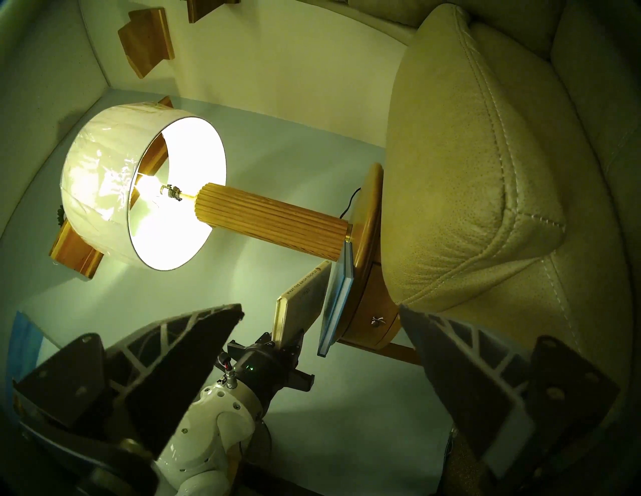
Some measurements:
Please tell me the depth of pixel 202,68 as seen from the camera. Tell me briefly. Depth: 1.178 m.
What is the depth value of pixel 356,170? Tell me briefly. 1.262 m or so.
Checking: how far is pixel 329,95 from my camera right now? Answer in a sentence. The depth is 1.156 m.
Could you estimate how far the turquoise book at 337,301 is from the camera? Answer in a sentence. It's about 0.388 m away.
